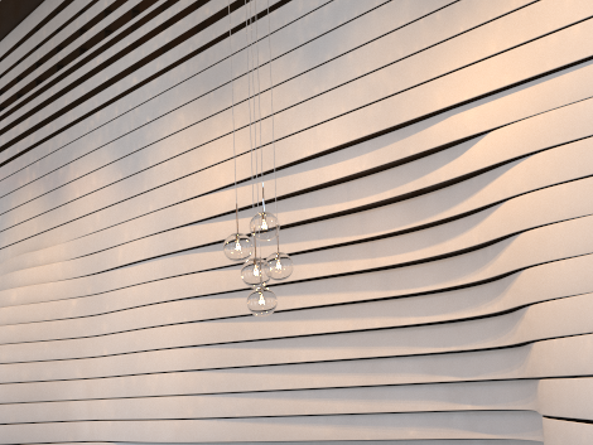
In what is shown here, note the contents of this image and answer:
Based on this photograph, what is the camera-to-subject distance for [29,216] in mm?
11229

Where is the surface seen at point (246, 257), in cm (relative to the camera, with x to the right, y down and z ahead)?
(-28, 20, 631)

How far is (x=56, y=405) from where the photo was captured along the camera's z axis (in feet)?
32.3

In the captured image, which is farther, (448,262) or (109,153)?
(109,153)

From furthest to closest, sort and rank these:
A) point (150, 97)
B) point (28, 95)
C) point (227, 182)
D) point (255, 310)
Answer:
point (28, 95), point (150, 97), point (227, 182), point (255, 310)

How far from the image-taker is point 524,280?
5.39m

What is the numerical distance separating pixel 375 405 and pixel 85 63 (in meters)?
4.86

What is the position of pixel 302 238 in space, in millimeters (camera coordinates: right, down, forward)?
(41, 110, 7319)

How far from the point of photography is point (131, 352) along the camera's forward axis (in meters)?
9.22

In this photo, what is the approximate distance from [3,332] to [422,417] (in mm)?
4870

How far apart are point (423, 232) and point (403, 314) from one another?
0.65 meters

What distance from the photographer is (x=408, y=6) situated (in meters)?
6.18

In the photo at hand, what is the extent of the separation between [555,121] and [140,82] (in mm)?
4745

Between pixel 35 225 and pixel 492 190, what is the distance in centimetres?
647

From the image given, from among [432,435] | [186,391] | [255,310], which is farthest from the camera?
[186,391]

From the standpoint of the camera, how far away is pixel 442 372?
678 centimetres

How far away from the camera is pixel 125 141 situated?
934 centimetres

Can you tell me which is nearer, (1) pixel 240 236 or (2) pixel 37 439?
(1) pixel 240 236

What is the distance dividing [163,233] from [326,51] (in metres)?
2.46

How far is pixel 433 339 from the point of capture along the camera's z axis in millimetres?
6742

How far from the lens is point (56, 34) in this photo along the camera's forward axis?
11.3 meters

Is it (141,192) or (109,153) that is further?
(109,153)

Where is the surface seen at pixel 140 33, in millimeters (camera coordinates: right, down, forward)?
(-1244, -1517, 9168)
